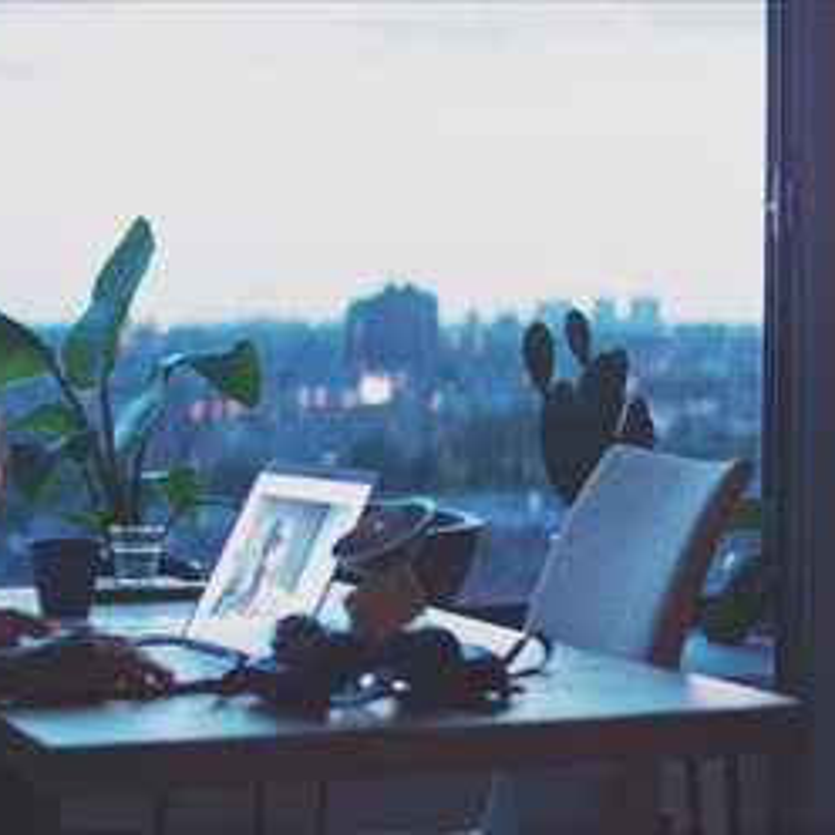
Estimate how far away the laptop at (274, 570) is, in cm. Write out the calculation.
Edge pixels: (336, 470), (202, 677)
Actual span ~ 25.4 cm
Span in the image = sqrt((336 - 202)**2 + (677 - 470)**2) = 247 px
Focal length ~ 2230 px
Depth = focal length * actual span / span in the image = 2230 * 25.4 / 247 = 229.3 cm
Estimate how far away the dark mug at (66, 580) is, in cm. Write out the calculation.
Edge pixels: (66, 537), (66, 623)
Actual span ~ 10.2 cm
Span in the image = 623 - 537 = 86 px
Depth = focal length * actual span / span in the image = 2230 * 10.2 / 86 = 264.5 cm
